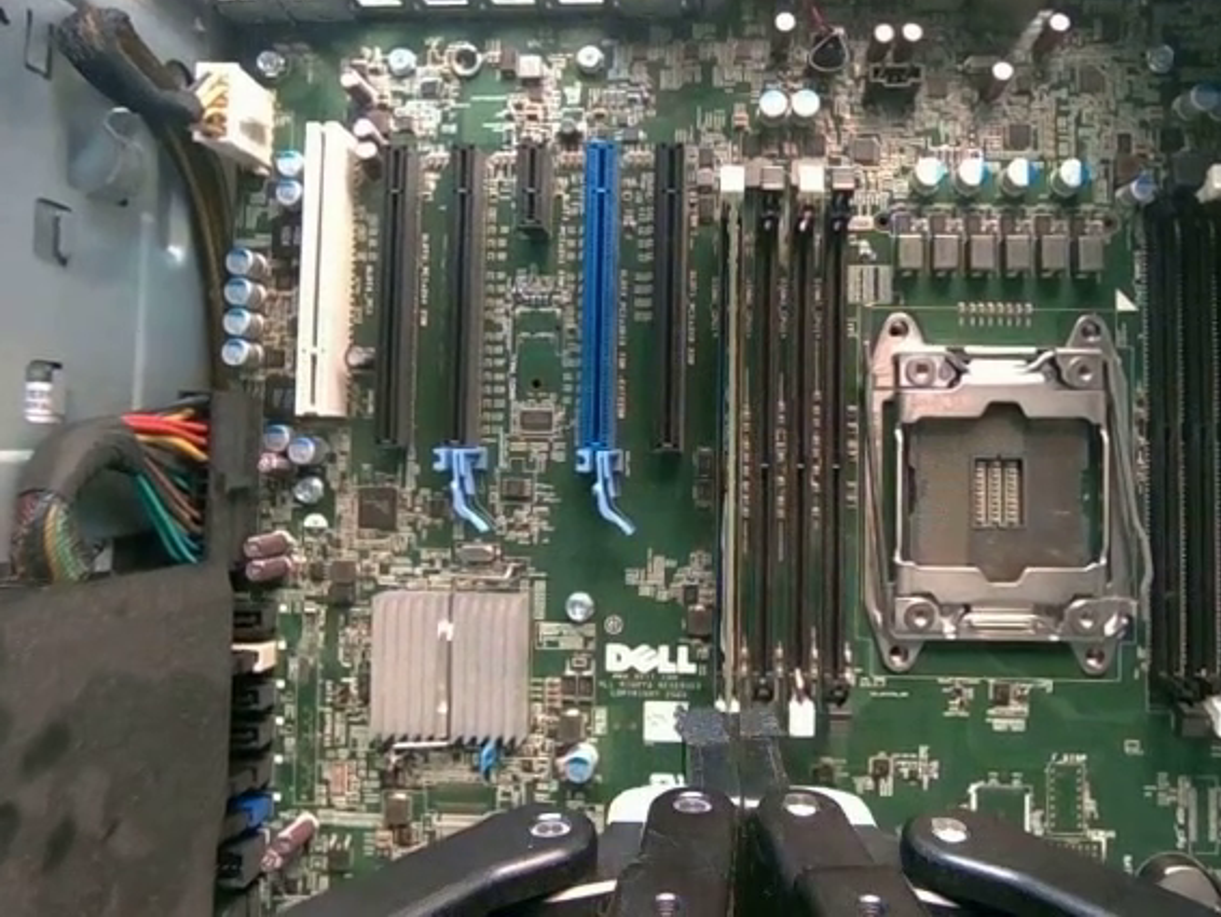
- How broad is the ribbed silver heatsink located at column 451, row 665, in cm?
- 4 centimetres
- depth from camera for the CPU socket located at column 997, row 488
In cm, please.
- 25 centimetres
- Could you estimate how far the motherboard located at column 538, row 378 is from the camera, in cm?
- 26 centimetres
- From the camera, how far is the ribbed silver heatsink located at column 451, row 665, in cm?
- 25 centimetres
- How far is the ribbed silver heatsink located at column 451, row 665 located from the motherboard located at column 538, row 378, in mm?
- 87 millimetres
